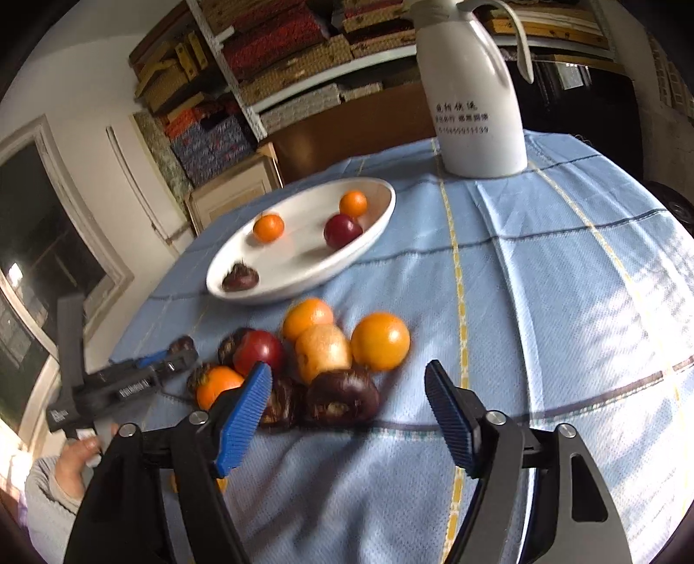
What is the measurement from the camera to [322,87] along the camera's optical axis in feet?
3.011

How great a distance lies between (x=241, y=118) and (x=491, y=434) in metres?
1.509

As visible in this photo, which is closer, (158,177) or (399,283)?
(399,283)

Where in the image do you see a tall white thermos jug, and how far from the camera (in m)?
[475, 90], 0.232 m

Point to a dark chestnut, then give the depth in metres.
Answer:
[343, 395], 0.135 metres

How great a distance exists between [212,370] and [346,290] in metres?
0.136

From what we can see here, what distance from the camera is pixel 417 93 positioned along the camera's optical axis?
0.831 meters

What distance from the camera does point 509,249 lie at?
203 millimetres

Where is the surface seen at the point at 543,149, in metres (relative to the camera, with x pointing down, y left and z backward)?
(-0.247, -0.329, -0.313)

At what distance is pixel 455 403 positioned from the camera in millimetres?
82

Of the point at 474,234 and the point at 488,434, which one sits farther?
the point at 474,234

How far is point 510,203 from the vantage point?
251mm

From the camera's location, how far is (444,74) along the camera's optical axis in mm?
238

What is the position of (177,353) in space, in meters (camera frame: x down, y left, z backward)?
(0.059, 0.177, -0.230)

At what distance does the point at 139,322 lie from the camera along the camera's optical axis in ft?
1.327

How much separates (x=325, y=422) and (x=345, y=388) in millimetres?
28

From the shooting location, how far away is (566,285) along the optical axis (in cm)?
15.3

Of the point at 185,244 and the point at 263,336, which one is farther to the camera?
the point at 185,244

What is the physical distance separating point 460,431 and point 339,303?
172 mm
